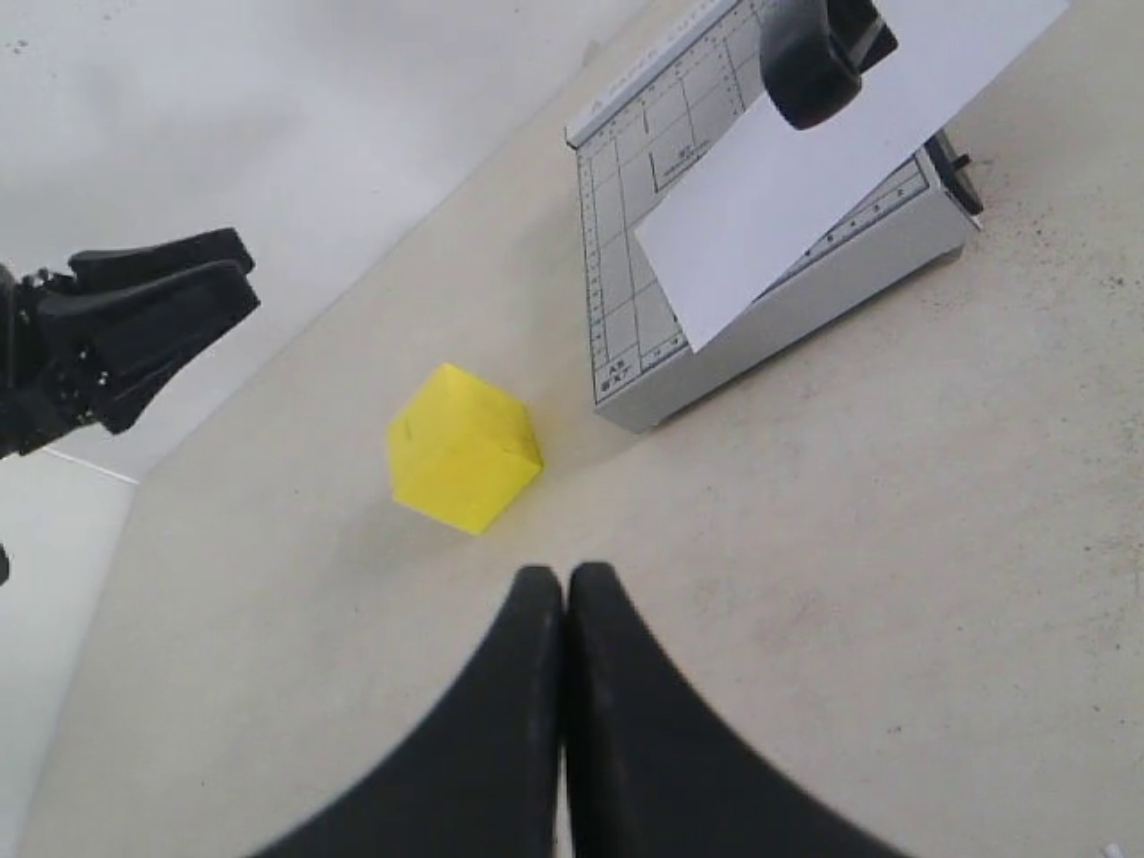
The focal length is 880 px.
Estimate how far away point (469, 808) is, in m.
0.065
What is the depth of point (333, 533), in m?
0.660
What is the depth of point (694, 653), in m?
0.361
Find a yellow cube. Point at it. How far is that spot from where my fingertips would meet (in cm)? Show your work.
Where the fingertips would meet: pixel (564, 625), depth ≈ 12.0 cm
Yellow cube: pixel (462, 442), depth ≈ 46.6 cm
Forward = object depth − fingertip depth = 46.6 − 12.0 = 34.6 cm
Right of the fingertips ≈ -5.6 cm
Down from the fingertips ≈ -0.5 cm
Distance = √(forward² + right² + down²) = √(34.6² + (-5.6)² + (-0.5)²) = 35.1 cm
